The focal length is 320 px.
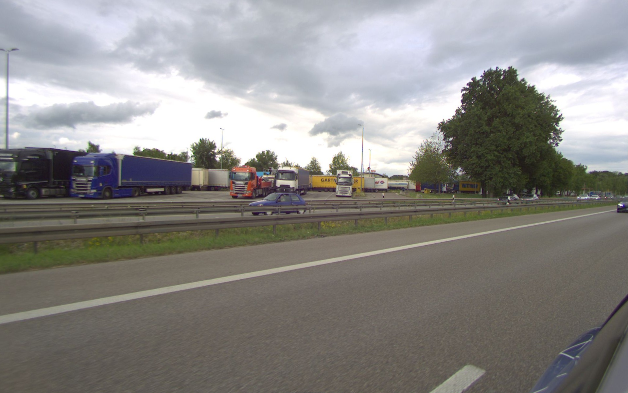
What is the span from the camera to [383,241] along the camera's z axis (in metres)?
9.89

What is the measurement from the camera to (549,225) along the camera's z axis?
50.4 feet

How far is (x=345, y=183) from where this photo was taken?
161 ft

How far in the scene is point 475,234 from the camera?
1164 centimetres

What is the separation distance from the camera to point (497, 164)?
57.2m

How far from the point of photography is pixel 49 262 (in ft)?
20.7

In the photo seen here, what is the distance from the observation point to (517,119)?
5361cm

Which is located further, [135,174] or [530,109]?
[530,109]

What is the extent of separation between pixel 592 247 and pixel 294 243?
846 cm

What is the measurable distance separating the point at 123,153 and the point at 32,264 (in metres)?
27.2

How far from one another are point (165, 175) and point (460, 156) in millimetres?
53126

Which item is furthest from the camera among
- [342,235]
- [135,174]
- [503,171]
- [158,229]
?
[503,171]

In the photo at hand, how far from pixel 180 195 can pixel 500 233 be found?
34586mm

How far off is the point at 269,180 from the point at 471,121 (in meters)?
43.1

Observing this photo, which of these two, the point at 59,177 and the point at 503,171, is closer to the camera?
the point at 59,177

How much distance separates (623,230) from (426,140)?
53895mm

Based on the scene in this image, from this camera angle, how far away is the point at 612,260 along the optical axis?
291 inches

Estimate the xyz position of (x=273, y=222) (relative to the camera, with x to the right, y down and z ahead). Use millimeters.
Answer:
(-1127, 880, 10156)

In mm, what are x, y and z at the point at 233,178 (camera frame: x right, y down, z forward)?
(-8347, -1514, 35623)

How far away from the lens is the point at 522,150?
55.8 metres

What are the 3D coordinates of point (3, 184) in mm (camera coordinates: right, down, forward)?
(-23003, -608, 24342)

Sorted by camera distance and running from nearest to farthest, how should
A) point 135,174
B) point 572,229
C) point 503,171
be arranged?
point 572,229
point 135,174
point 503,171
